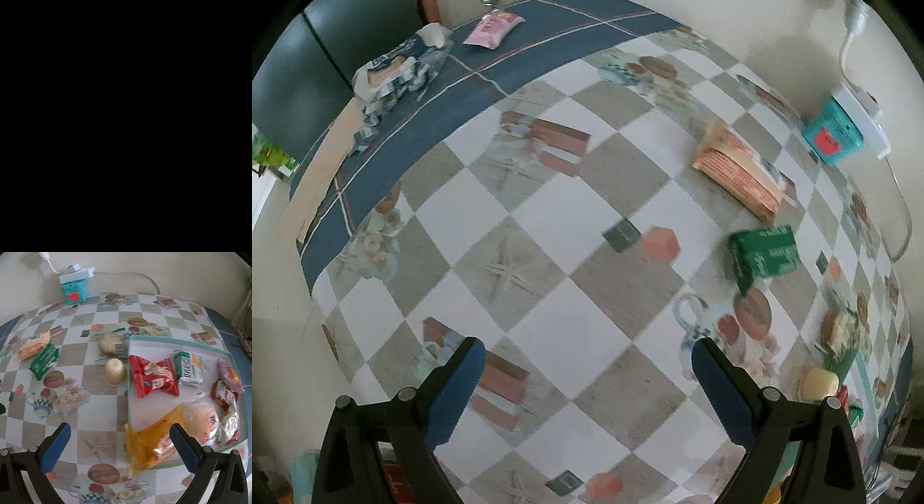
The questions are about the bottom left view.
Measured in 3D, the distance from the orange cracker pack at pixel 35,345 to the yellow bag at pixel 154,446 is 321 millimetres.
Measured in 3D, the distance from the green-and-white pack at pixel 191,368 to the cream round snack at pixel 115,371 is 143 millimetres.
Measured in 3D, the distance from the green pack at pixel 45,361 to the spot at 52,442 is 199 millimetres.
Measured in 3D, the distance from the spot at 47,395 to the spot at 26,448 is 130 millimetres.
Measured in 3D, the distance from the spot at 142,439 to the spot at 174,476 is 118 millimetres.
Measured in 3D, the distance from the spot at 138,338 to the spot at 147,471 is 248 millimetres.
